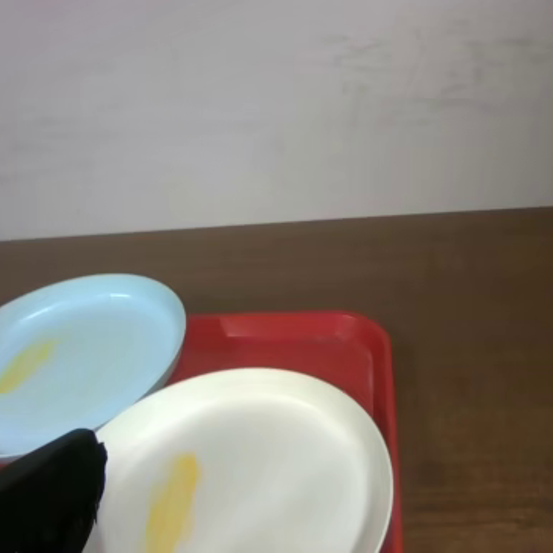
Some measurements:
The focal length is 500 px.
Is the white plate at 266,452 still farther away than 120 mm along the line the tool tip is pointing? Reply YES or NO. YES
Compared with the jaws, is the white plate at 266,452 on the left or the right? Left
